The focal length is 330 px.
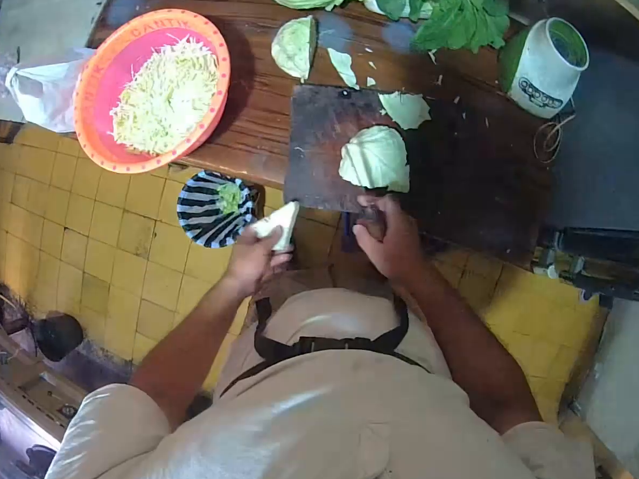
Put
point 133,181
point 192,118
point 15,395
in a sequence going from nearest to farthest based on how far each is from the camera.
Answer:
point 192,118, point 15,395, point 133,181

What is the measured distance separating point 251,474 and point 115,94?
28.09 inches

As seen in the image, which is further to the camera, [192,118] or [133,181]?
[133,181]

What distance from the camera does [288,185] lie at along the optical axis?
0.623 metres

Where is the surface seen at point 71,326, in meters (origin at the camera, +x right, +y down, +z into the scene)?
(-1.529, 0.561, 1.599)

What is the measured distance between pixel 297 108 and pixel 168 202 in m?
1.091

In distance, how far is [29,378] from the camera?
948 millimetres

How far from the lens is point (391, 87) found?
610 mm

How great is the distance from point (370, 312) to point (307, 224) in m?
1.014

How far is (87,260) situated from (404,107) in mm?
1769

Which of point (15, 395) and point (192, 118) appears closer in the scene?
point (192, 118)

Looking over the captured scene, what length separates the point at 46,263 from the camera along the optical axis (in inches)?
61.14

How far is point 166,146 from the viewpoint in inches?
22.00

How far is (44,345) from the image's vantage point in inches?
58.30

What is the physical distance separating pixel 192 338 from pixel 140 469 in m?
0.245

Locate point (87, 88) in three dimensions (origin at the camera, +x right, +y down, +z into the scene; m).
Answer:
(-0.445, -0.308, 0.485)

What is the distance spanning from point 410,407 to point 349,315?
14.6 cm

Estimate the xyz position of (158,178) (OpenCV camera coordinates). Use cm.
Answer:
(-76.8, -29.9, 144.8)

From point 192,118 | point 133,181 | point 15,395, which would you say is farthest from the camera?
point 133,181

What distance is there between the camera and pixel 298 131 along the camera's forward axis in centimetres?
60.8

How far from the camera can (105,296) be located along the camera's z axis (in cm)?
154.6

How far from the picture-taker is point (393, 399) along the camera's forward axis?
0.786ft
